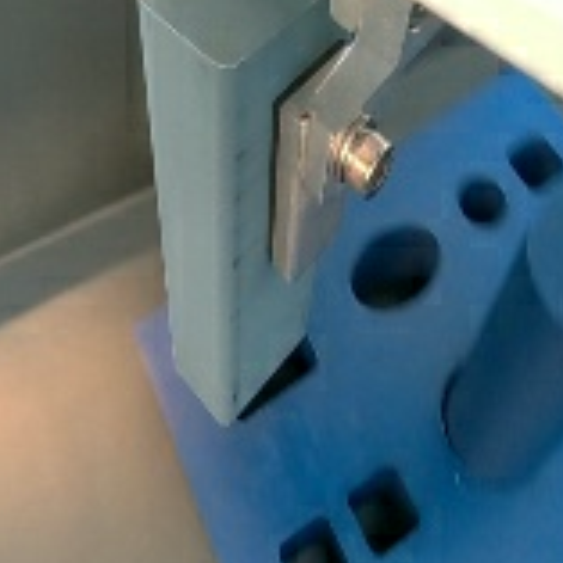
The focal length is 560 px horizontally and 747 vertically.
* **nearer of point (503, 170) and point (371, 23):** Point (371, 23).
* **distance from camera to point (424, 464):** 23.6 cm.
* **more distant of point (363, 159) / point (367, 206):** Point (367, 206).
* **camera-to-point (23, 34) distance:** 27.8 cm.
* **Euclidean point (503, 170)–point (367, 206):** 6.9 cm.
